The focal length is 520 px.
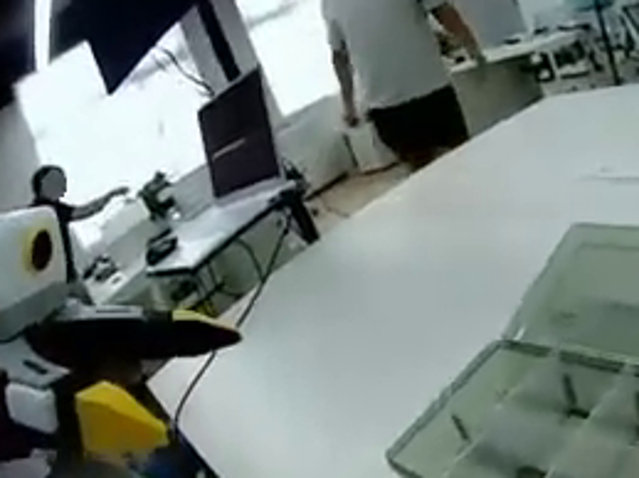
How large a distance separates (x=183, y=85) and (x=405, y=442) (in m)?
4.575

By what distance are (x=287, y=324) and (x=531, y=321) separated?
1.344ft

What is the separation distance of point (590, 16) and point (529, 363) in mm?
4796

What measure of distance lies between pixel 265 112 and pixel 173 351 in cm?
73.7

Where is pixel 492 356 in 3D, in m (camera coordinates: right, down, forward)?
(0.115, 0.079, 0.329)

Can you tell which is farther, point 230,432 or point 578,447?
point 230,432

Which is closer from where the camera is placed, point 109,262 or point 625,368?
point 625,368

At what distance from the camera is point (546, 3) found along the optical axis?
491.5 cm

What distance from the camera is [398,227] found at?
2.713 ft

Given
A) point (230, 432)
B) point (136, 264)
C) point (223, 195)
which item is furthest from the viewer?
point (136, 264)

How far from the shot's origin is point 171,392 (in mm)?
714

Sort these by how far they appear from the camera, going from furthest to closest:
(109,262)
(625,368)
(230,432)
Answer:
(109,262) > (230,432) > (625,368)

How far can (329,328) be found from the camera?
2.020 ft

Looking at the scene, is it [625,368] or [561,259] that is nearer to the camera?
[625,368]

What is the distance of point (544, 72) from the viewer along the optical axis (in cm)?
422.4

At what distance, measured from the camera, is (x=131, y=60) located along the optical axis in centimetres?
108.5

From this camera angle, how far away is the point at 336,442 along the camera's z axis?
1.340 feet

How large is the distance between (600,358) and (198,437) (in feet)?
1.476

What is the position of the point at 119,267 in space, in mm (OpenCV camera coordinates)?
(-1159, 98, 2824)

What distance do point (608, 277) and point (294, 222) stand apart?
3.119 feet

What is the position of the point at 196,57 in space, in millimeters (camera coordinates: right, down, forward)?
(-1228, -1625, 4466)

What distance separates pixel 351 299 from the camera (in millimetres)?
657

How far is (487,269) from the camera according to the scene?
1.783ft
